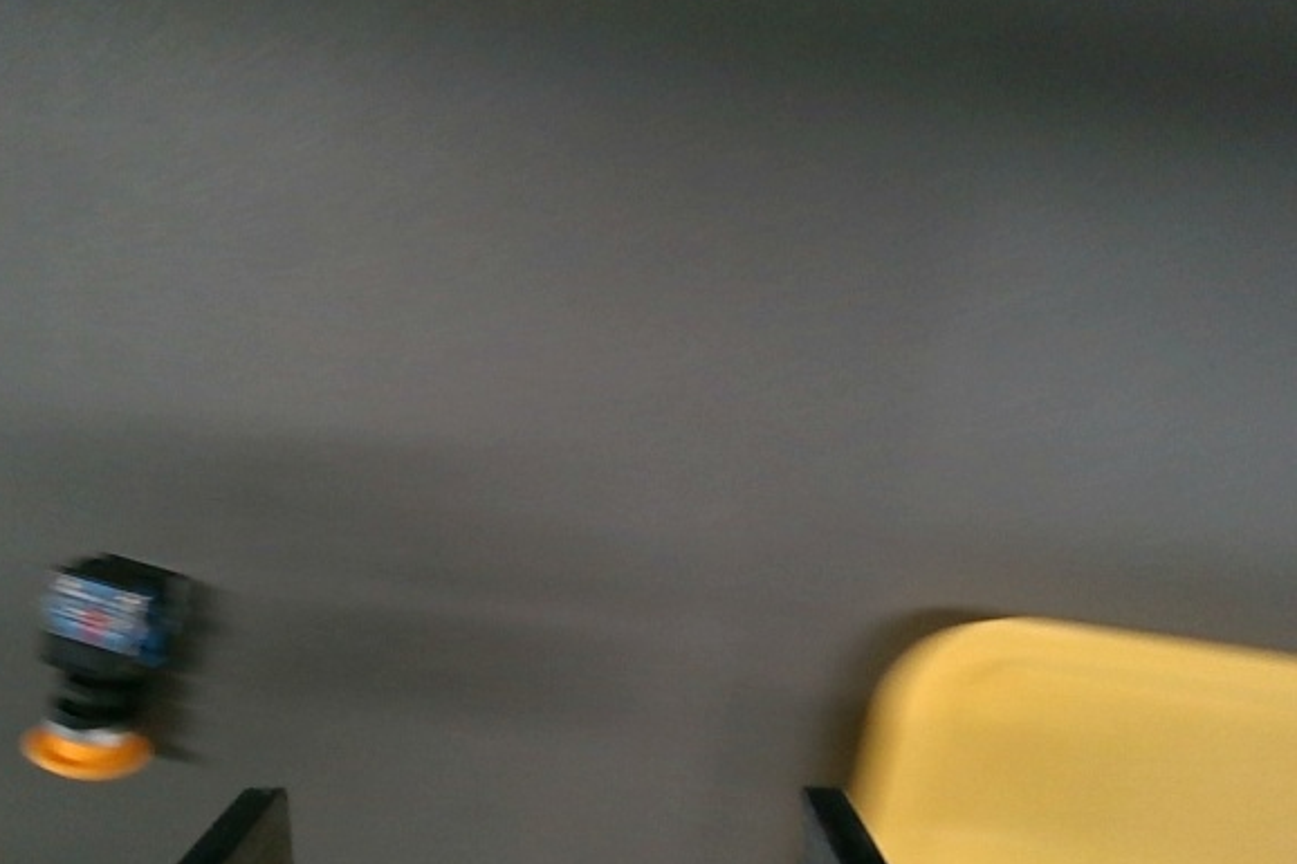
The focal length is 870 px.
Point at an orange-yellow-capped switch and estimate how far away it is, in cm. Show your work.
Location: (104, 665)
Edges: (74, 777), (127, 559)
Apparent size = sqrt((127 - 74)**2 + (777 - 559)**2) = 224 px
True size ~ 8.4 cm
Distance from the camera = focal length * true size / apparent size = 870 * 8.4 / 224 = 32.6 cm
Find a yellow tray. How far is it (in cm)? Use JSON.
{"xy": [1096, 757], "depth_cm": 31.5}
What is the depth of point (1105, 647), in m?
0.28
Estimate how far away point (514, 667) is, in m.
0.33
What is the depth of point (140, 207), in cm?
30.6
